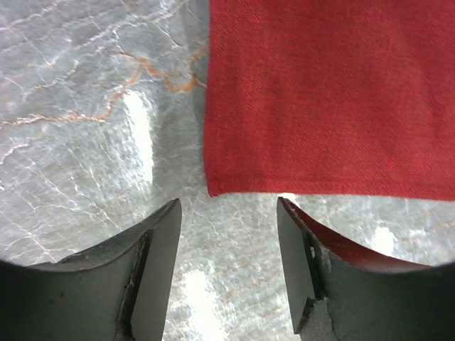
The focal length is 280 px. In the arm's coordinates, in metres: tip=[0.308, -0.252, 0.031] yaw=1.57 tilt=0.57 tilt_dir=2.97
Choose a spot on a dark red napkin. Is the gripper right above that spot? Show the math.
Dark red napkin: at (330, 94)
Where the gripper would land: (225, 192)
Error right in the picture ~ 0.060 m
Error up in the picture ~ 0.057 m
Picture right, in the arm's axes = (cos(yaw), sin(yaw)) = (cos(1.57), sin(1.57)) = (0.001, 1.000)
Picture up, in the arm's axes = (-sin(yaw), cos(yaw)) = (-1.000, 0.001)
Move = error right * picture right + error up * picture up = 0.060 * (0.001, 1.000) + 0.057 * (-1.000, 0.001) = (-0.057, 0.060) m
Target = tip + move = (0.308, -0.252) + (-0.057, 0.060) = (0.251, -0.192) m
Distance to move = sqrt((-0.057)**2 + 0.060**2) = 0.083 m
Lined up (within 0.02 m)? 0.083 >= 0.02, so no
